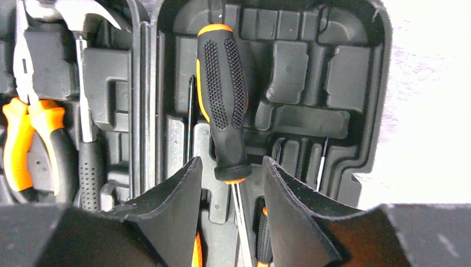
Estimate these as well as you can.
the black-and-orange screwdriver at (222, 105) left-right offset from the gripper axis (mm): left: 6
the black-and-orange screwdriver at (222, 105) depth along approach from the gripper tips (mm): 22
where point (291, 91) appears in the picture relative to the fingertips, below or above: above
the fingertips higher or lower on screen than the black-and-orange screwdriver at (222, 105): lower
